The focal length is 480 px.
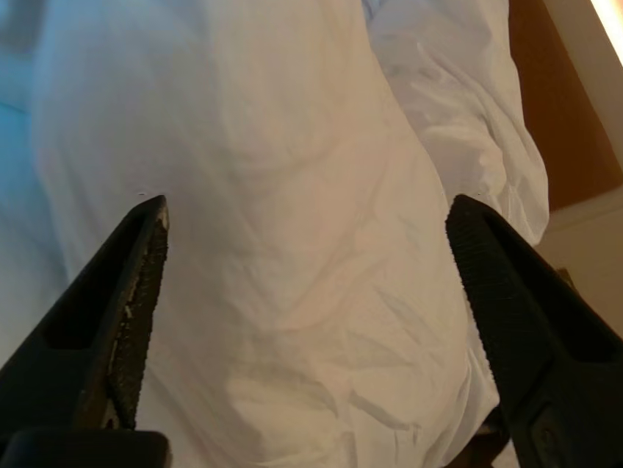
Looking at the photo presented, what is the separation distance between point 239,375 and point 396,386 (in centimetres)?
18.5

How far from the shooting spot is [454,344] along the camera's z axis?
1.463 ft

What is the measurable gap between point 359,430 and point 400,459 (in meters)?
0.101

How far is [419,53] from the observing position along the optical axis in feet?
2.284

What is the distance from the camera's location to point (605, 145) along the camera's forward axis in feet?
4.381

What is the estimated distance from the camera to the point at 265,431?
0.733 ft

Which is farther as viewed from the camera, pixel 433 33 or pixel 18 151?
pixel 433 33

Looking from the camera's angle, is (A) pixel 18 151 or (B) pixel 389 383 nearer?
(A) pixel 18 151

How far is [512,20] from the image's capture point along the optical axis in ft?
4.375

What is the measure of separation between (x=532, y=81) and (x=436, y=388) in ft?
3.877

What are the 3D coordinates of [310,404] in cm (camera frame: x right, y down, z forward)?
(-0.1, 9.2, 25.9)

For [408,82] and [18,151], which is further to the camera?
[408,82]

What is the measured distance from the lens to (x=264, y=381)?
219mm

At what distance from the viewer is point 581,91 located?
132.8 centimetres

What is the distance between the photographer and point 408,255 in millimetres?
364

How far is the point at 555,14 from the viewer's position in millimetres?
1317

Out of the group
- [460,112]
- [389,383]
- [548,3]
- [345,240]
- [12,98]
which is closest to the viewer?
[12,98]

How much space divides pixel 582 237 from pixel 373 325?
1297mm

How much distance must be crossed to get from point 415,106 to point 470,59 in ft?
0.477

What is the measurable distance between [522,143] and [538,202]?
0.097 m

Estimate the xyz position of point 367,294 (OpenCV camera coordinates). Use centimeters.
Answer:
(3.5, 3.9, 31.3)

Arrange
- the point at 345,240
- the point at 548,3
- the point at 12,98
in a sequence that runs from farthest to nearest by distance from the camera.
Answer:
1. the point at 548,3
2. the point at 345,240
3. the point at 12,98

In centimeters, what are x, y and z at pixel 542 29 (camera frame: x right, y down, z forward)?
(61.1, -54.3, 132.4)
